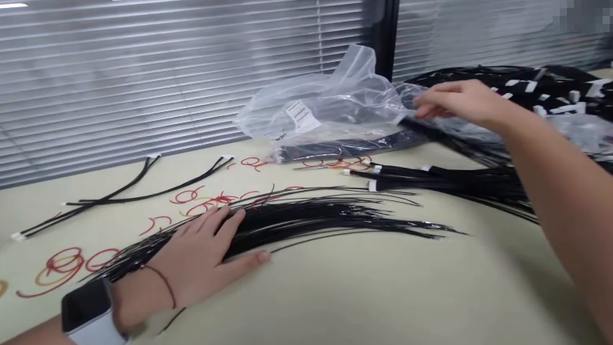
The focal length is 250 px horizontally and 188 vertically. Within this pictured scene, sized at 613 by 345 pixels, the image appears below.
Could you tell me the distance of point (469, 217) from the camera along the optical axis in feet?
1.059

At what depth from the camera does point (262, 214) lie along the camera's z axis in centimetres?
32.2

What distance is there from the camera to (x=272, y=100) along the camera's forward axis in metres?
0.492

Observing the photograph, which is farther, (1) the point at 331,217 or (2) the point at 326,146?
(2) the point at 326,146

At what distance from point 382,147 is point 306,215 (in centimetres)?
23.3

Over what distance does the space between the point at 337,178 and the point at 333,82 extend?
21.6cm

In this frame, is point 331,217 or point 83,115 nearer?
point 331,217

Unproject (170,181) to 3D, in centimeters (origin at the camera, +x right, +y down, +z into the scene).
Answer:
(-24.1, 2.4, 41.3)

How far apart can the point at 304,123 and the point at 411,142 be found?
187mm

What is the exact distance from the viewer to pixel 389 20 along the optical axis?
0.571 metres

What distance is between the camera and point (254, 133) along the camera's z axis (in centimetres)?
53.5

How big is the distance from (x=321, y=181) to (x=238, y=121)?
234mm

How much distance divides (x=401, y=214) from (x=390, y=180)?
3.13 inches

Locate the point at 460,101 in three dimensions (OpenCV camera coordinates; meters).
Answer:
(0.169, -0.107, 0.311)

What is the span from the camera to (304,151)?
466 millimetres

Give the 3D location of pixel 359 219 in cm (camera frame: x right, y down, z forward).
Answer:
(5.6, 7.0, 31.4)

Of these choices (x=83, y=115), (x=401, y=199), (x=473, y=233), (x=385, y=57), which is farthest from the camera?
(x=385, y=57)

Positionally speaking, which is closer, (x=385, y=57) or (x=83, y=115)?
(x=83, y=115)

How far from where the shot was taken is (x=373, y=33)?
1.953 ft

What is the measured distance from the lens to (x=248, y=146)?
52.1 centimetres

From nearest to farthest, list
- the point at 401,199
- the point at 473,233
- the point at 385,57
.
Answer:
1. the point at 473,233
2. the point at 401,199
3. the point at 385,57

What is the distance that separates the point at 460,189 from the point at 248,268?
0.290 meters

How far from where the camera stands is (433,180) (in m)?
0.387
